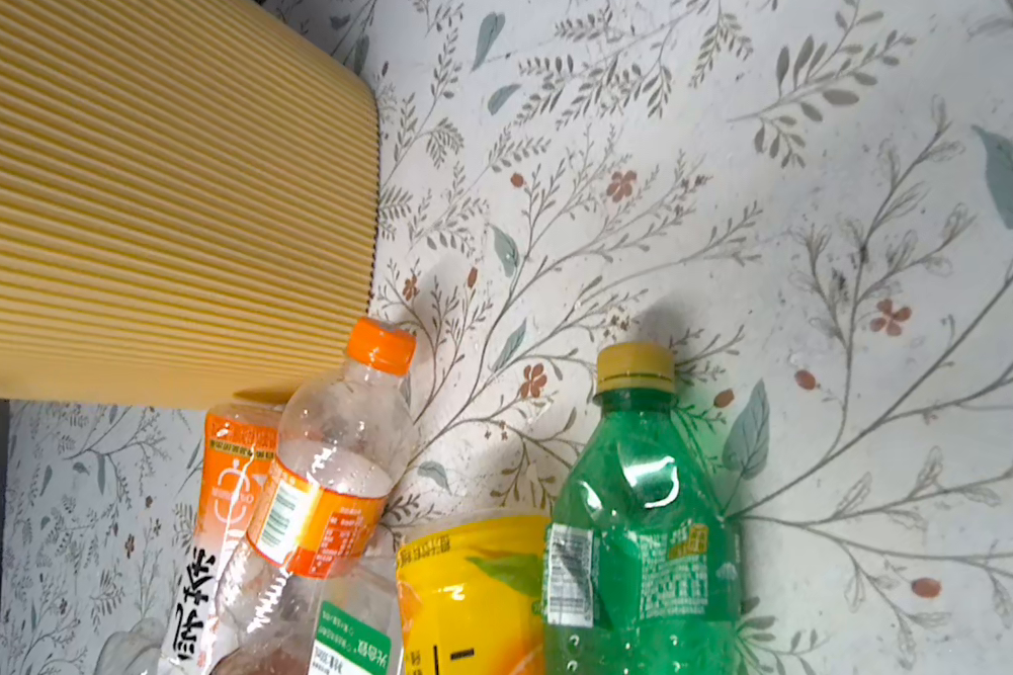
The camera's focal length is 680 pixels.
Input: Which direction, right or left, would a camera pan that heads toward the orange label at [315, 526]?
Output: left
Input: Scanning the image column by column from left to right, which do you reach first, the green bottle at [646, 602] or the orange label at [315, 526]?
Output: the orange label
